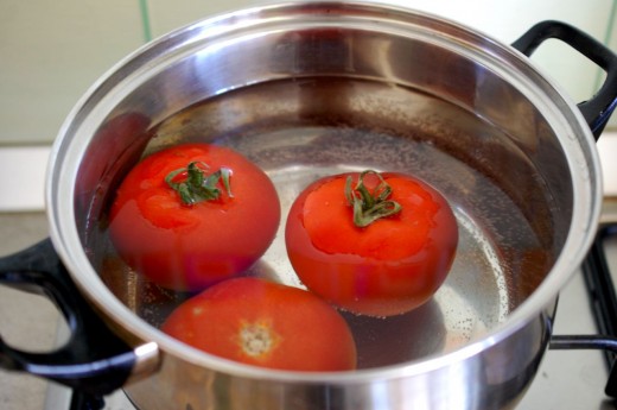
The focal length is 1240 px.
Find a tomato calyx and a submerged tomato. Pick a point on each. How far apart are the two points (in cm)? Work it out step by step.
Tomato calyx: at (198, 183), depth ≈ 54.4 cm
Submerged tomato: at (264, 326), depth ≈ 50.9 cm
Offset across the image ≈ 6.6 cm
Depth offset = 54.4 − 50.9 = 3.5 cm
Distance = √(offset across the image² + depth offset²) = √(6.6² + 3.5²) = 7.5 cm
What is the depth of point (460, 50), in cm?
58.9
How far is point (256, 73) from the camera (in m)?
0.62
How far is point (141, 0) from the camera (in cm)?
71.3
